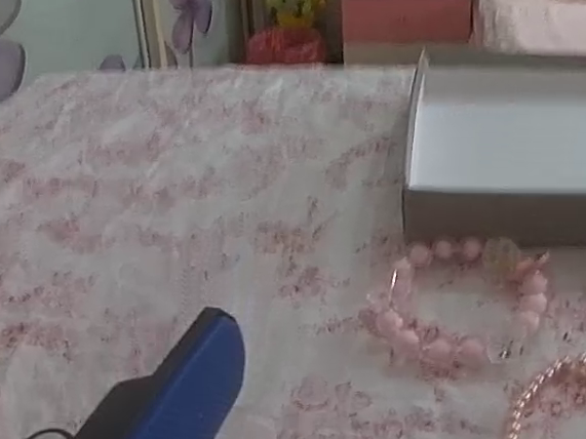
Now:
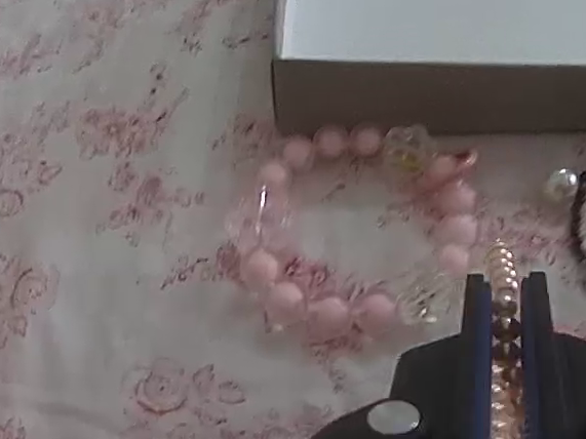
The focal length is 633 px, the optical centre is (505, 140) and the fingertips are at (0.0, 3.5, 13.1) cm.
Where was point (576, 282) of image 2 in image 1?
out of view
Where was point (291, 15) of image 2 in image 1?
[416, 160]
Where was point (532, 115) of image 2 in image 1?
out of view
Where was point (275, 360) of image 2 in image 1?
[395, 381]
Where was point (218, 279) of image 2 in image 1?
[358, 330]
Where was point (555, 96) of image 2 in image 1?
out of view
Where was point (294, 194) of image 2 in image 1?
[416, 282]
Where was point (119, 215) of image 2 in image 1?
[285, 290]
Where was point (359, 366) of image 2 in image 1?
[455, 387]
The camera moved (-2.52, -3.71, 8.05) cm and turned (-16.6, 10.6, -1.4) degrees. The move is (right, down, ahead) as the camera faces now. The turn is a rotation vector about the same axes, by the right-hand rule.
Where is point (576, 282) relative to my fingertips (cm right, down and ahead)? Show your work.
In image 1: out of view, so can't triangulate
Depth by eye: about 20.0 cm
Right of the camera = (x - centre x) * depth / focal length = (576 - 505) * 20.0 / 633 = 2.2 cm
Down from the camera = (y - centre y) * depth / focal length = (282 - 140) * 20.0 / 633 = 4.5 cm
Offset = (right, down, depth) - fingertips = (2.2, 4.5, 20.0) - (0.0, 3.5, 13.1) = (2.2, 1.0, 6.9) cm
Would closing now pinch that exact spot? no
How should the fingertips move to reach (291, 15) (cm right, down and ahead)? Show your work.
In image 1: (416, 160)
Lens distortion: too large to triangulate
Depth by eye: about 27.6 cm
Right of the camera: about -9.9 cm
Down from the camera: about -5.7 cm
Offset = (right, down, depth) - fingertips = (-9.9, -5.7, 27.6) - (0.0, 3.5, 13.1) = (-9.9, -9.2, 14.5) cm
Would closing now pinch that exact spot? no
